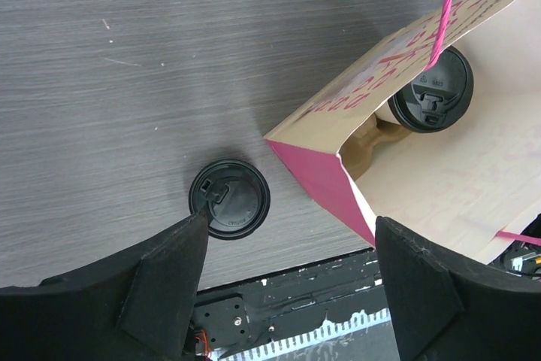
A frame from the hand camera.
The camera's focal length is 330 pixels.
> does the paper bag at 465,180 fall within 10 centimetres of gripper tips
Nope.
